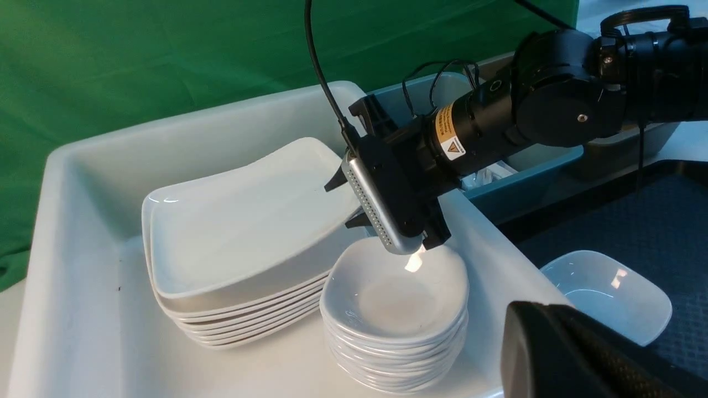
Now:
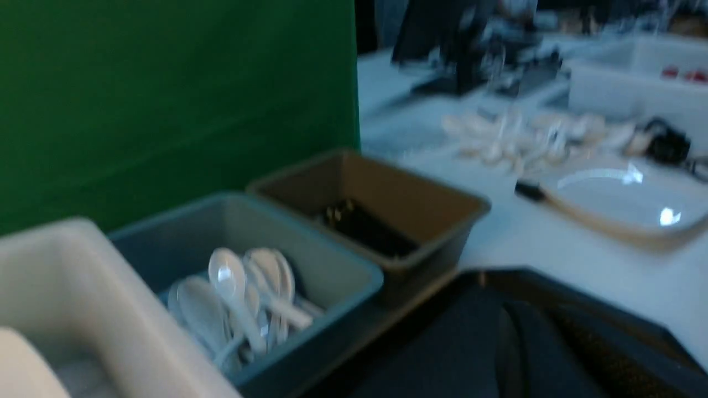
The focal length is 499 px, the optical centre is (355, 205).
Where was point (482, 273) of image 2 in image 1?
[681, 164]
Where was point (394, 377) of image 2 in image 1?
[577, 232]
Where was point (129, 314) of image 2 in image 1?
hidden
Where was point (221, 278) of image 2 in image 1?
hidden
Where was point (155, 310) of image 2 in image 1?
hidden
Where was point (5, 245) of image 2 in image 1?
[303, 91]
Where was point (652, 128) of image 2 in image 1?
out of view
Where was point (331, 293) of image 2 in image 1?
[530, 161]
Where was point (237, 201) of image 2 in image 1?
[456, 76]
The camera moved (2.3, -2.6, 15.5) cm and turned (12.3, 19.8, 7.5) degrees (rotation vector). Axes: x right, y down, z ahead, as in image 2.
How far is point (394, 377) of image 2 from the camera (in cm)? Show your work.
Same point in image 1: (577, 232)
Lens distortion: small
Without the rotation = (577, 232) rotated by (-12.3, -19.8, -7.5) degrees = (403, 319)
Parallax in y = 319 − 377 = -58 px
Pixels from centre = 319 − 205 = 114 px
Depth = (focal length × move down − pixels from centre × move ahead) / parallax = (499 × (-2.6) − 114 × 15.5) / (-58) = (-1297.4 − 1767) / (-58) = -3064.4 / (-58) = 52.8 cm
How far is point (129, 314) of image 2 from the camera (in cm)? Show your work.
Same point in image 1: hidden, so can't triangulate
Depth by eye ≈ 42.9 cm
